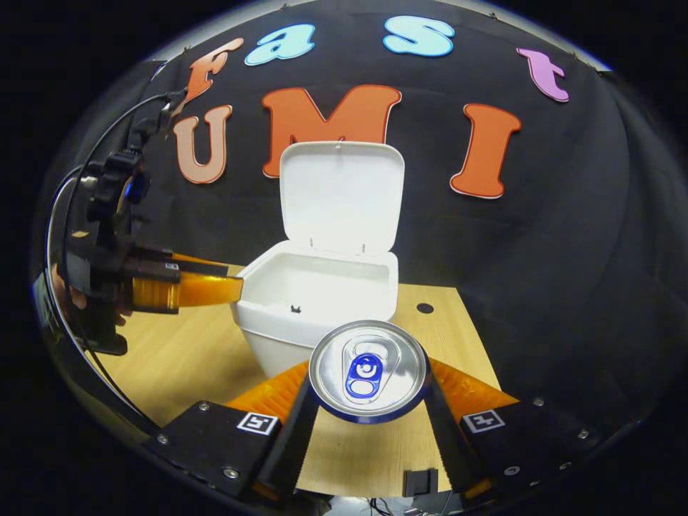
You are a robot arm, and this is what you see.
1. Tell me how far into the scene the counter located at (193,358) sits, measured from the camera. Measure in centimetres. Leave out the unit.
40.5
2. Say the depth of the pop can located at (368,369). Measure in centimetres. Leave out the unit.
11.1
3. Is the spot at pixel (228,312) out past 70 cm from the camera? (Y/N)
N
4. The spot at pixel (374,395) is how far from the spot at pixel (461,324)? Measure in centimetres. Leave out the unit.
54.8
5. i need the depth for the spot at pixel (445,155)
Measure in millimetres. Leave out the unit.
483
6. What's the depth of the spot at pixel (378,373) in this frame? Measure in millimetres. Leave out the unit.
109
